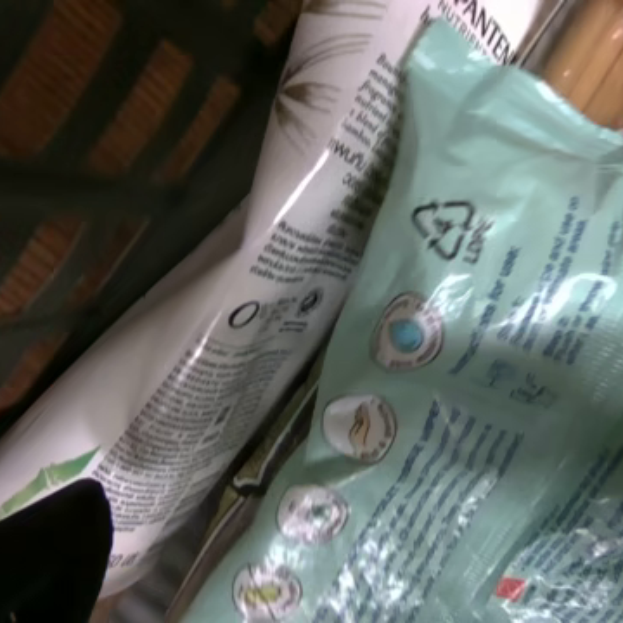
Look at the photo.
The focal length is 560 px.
In the end effector frame, the vertical misalignment between the approach axis and the long packet at (146,421) is 0.8 cm up.
In the gripper's frame, the green packet at (599,308) sits relative to its pointing line, up or down, at 3.6 cm up.
Along the gripper's pointing direction, the green packet at (599,308) lies ahead of the fingertips by 0.6 cm.
